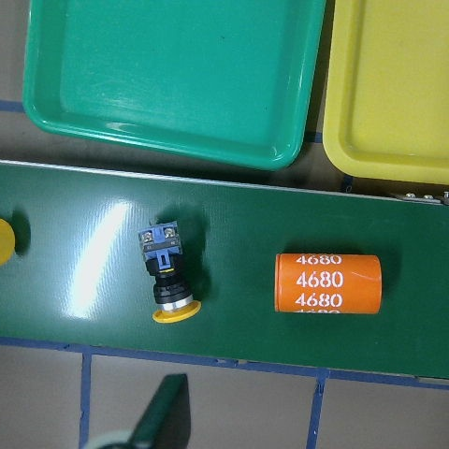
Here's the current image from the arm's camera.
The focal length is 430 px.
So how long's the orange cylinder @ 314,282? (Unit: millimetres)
80 millimetres
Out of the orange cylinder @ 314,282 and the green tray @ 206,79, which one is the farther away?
the green tray
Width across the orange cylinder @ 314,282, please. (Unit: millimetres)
44 millimetres
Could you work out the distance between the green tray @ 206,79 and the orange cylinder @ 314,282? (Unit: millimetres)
217 millimetres
